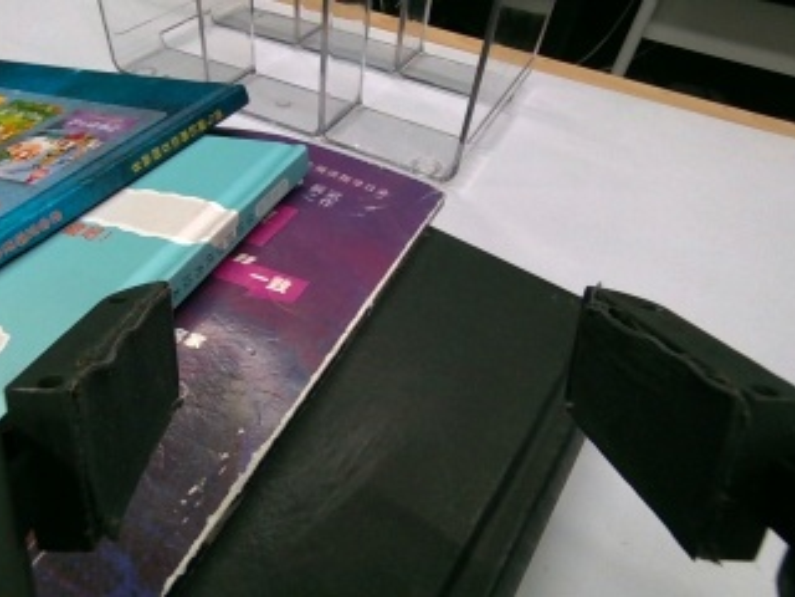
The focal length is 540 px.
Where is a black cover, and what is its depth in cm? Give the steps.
Pixel: (406, 483)
Endpoints: (309, 399), (529, 552)
Apparent size = √((529 - 309)² + (552 - 399)²) = 268 px
Physical size ≈ 6.6 cm
Distance from the camera = focal length · physical size / apparent size = 540 · 6.6 / 268 = 13.3 cm
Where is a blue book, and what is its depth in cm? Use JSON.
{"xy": [162, 232], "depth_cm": 16.2}
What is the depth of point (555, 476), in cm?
13.9
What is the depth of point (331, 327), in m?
0.156
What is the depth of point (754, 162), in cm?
31.3
